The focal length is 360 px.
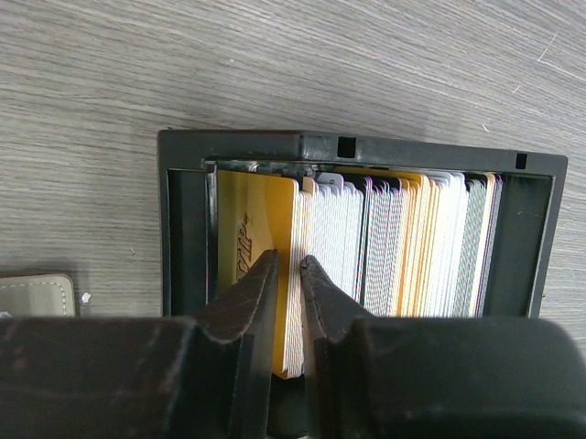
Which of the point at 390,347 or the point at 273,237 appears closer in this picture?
the point at 390,347

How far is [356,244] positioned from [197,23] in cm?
12.4

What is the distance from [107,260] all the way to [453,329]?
169mm

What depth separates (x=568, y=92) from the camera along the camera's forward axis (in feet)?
0.913

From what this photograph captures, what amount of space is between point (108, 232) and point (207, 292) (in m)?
0.061

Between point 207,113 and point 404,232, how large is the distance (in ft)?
0.354

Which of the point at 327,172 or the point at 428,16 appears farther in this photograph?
the point at 428,16

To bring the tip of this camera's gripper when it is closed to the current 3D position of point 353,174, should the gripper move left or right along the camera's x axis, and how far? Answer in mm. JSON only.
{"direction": "right", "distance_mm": 28}

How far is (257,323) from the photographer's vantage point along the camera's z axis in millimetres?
79

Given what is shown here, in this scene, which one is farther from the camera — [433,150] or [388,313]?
[388,313]

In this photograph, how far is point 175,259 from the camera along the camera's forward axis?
0.139 m

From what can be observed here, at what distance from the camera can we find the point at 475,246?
0.569 feet

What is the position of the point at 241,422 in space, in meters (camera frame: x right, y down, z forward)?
(-0.010, 0.040, 0.070)

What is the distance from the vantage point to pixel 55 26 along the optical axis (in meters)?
0.144

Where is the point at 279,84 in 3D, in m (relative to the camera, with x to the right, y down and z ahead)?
(-0.008, -0.070, 0.186)

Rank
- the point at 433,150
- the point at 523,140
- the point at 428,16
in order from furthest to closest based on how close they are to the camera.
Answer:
1. the point at 523,140
2. the point at 428,16
3. the point at 433,150

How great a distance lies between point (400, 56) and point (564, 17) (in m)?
0.152

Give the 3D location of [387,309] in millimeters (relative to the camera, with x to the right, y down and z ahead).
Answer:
(42, 40, 160)

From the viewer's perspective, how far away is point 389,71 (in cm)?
21.0

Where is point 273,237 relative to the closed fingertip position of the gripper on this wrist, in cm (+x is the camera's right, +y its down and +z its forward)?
(-0.6, -1.1, -0.6)

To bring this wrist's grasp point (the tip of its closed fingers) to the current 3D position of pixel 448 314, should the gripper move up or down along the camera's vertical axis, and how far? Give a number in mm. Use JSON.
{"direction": "down", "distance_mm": 28}

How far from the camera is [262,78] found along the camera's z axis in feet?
0.595

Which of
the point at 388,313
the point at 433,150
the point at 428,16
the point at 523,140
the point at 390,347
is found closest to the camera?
the point at 390,347

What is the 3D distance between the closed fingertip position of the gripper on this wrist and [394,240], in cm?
4.6

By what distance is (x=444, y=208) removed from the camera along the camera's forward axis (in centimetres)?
16.0

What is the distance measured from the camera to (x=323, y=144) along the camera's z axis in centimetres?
11.1

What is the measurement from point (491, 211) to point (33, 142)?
8.20 inches
